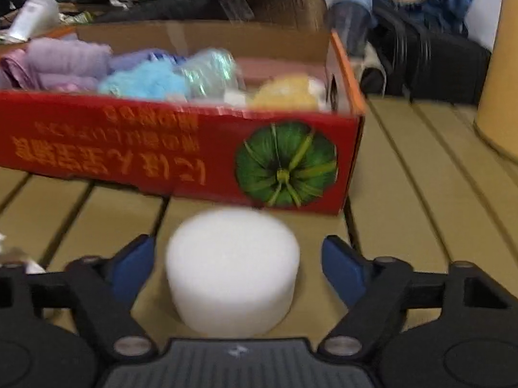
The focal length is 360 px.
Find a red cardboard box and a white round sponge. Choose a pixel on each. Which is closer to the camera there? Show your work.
Red cardboard box: at (282, 160), depth ≈ 19.6 cm
White round sponge: at (231, 262), depth ≈ 14.1 cm
Depths: 14.1 < 19.6
Closer to the camera: white round sponge
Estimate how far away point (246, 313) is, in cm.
13.4
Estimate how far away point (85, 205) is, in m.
0.22
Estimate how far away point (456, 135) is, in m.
0.32
